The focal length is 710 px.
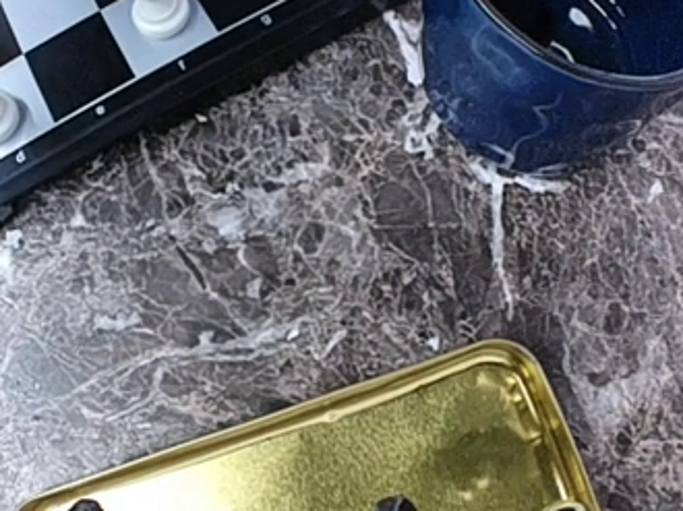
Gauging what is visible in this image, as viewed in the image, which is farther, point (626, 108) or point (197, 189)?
point (197, 189)

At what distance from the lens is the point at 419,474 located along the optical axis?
214 millimetres

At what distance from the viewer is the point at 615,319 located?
0.746 feet

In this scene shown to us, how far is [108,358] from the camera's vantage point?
221mm

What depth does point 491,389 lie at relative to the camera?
220 mm

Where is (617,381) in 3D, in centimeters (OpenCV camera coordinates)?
(9.2, 4.3, 22.3)

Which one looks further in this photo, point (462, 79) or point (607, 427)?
point (607, 427)

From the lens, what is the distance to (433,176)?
9.27 inches

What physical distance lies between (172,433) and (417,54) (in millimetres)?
153

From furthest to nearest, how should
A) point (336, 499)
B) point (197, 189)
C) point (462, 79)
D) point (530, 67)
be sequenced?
point (197, 189) → point (336, 499) → point (462, 79) → point (530, 67)

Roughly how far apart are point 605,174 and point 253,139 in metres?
0.123

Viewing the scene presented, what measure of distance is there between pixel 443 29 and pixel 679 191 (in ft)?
0.377

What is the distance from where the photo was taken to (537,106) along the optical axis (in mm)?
176

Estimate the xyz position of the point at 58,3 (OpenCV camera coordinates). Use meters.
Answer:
(-0.100, -0.090, 0.228)

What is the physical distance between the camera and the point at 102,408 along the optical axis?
21.8 cm

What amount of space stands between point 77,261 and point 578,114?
0.164m

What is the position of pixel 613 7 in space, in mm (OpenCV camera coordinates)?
(99, -84, 230)

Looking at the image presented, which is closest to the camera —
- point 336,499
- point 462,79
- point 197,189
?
point 462,79

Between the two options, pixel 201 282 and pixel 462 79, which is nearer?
pixel 462 79

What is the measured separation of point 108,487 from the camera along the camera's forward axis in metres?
0.211

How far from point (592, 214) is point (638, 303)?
3.4cm

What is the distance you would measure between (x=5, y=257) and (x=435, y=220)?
14.8cm

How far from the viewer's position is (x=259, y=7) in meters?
0.228
